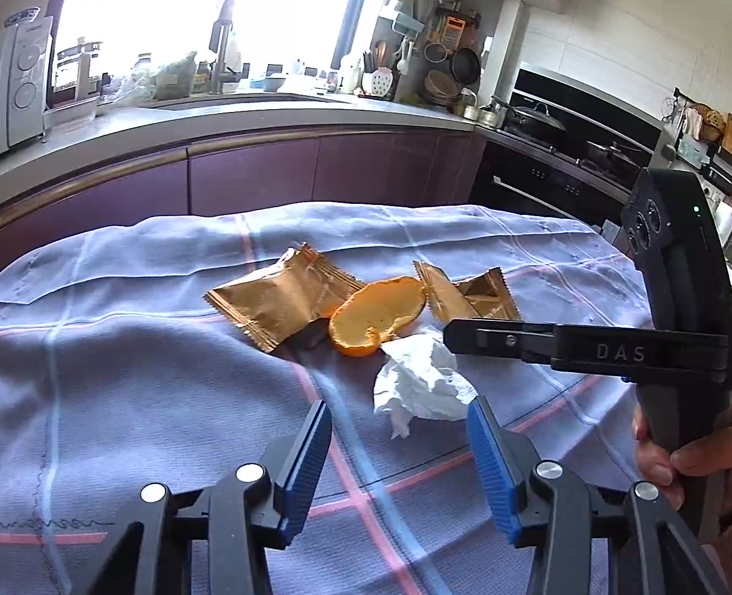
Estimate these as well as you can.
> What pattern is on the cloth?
It has a checked pattern of pink, light blue and dark lines.
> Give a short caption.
Gripper facing scraps in a kitchen
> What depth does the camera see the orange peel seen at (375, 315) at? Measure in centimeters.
Its depth is about 23.0 cm.
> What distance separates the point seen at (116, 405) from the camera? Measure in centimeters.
The point seen at (116, 405) sits about 14.9 cm away.
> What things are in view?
Gold wrappers, an orange peel, a crumpled white tissue, a cloth, black grippers, a hand, and a kitchen counter with a stove are in view.
